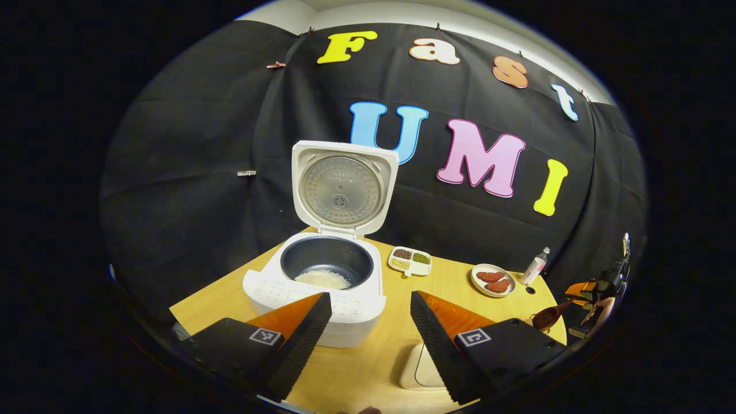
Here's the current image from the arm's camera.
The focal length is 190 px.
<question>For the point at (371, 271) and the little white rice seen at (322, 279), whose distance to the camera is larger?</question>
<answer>the little white rice seen at (322, 279)</answer>
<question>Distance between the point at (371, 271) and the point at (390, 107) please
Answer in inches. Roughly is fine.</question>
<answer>27in</answer>
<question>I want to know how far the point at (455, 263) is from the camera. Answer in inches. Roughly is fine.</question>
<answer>27in</answer>
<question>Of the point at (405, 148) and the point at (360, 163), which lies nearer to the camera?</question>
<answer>the point at (360, 163)</answer>
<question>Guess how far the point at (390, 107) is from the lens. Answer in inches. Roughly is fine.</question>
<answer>25in</answer>
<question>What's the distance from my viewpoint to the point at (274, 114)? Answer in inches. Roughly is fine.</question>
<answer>29in</answer>
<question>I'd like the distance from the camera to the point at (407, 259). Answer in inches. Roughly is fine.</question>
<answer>26in</answer>
